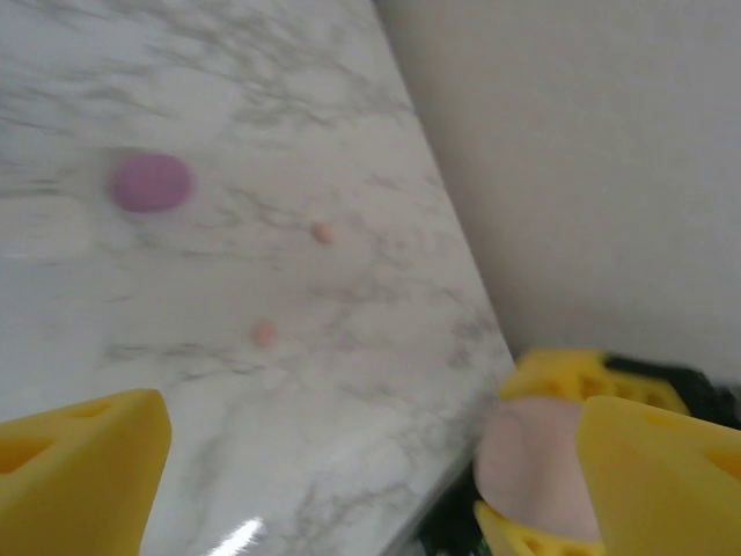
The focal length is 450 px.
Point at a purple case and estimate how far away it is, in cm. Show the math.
Position in the image: (152, 182)
Endpoints: (150, 152), (150, 212)
Apparent size = 212 − 152 = 60 px
Real size ≈ 4.6 cm
Depth = focal length × real size ÷ apparent size = 450 × 4.6 ÷ 60 = 34.5 cm
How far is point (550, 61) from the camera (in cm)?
66.7
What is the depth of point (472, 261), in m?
0.732
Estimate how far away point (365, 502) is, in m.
0.424
